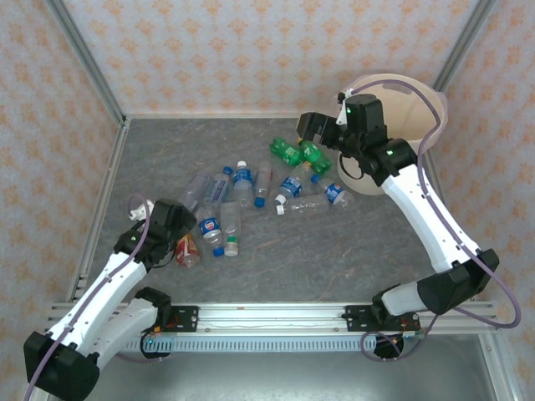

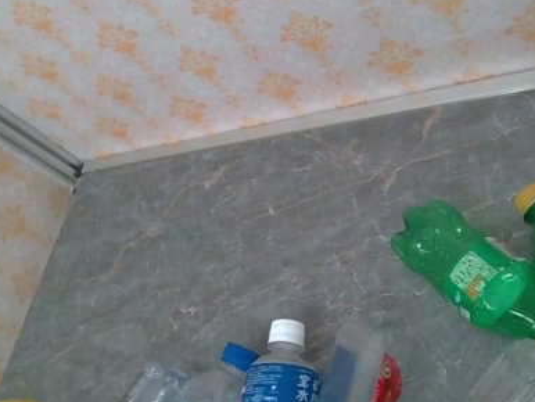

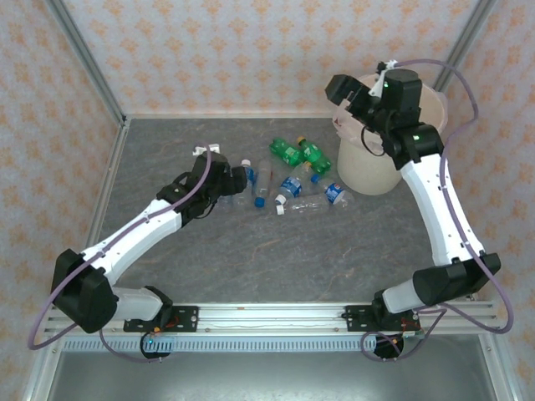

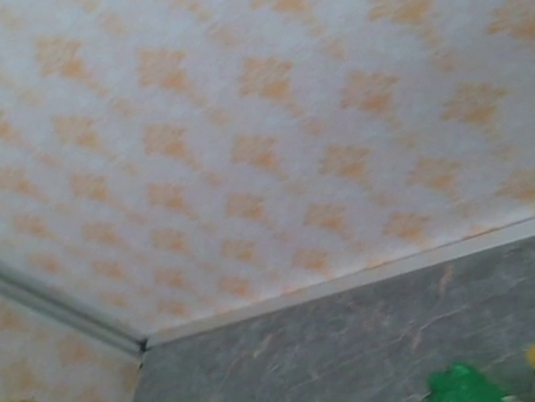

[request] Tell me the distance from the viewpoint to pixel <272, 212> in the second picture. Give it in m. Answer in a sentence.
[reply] The distance between the lens and pixel <272, 212> in the second picture is 0.597 m.
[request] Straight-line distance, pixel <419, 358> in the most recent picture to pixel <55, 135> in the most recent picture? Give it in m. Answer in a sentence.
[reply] Pixel <419, 358> in the most recent picture and pixel <55, 135> in the most recent picture sit about 0.452 m from each other.
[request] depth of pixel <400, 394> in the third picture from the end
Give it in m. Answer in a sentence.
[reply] Pixel <400, 394> in the third picture from the end sits 0.419 m from the camera.
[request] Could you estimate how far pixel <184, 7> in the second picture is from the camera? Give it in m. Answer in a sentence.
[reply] The z-distance from the camera to pixel <184, 7> in the second picture is 0.569 m.
